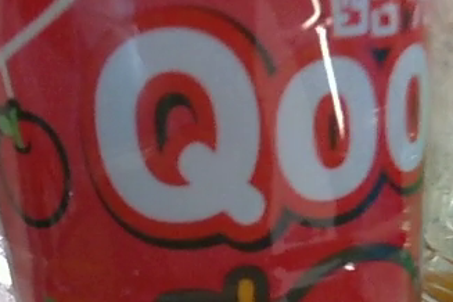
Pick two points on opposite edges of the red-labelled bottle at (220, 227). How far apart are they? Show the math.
Physical span ≈ 5.0 cm
Endpoints: (3, 227), (420, 227)
Apparent span = 420 - 3 = 417 px
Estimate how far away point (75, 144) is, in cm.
5.2
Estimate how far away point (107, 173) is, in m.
0.052
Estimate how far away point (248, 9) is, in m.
0.046
